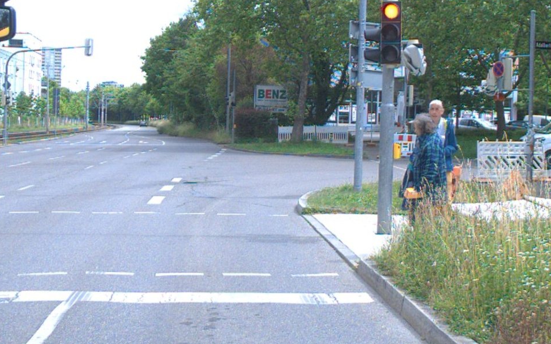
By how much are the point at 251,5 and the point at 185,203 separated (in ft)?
104

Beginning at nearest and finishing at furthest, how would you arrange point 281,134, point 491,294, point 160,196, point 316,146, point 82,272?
point 491,294 < point 82,272 < point 160,196 < point 316,146 < point 281,134

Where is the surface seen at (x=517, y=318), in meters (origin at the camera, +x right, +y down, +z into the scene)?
(1.54, 0.89, 6.10)

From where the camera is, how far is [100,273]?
380 inches

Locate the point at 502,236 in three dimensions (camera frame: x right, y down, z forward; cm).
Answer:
(189, 51, 789)

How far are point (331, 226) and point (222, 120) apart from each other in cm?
5314

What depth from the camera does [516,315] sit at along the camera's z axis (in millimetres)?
6118

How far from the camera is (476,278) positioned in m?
6.94

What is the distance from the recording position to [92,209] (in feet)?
53.5

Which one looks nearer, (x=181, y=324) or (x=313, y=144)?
(x=181, y=324)

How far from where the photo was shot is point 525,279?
21.0ft

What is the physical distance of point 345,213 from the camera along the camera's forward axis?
15.8 m

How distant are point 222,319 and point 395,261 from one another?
82.4 inches

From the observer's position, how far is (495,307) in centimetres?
648

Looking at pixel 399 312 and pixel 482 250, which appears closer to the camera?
pixel 482 250

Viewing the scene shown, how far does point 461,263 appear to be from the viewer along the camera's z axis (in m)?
7.32

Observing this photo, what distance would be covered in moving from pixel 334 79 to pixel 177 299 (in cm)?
5185

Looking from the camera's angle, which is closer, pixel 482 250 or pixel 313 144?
pixel 482 250

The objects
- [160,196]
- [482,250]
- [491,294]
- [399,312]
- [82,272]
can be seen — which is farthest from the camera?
[160,196]

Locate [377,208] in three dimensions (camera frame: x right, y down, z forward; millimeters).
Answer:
(1741, 589, 16175)

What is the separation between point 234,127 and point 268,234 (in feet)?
141

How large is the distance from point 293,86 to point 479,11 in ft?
59.1

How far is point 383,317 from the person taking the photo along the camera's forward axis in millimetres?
7618
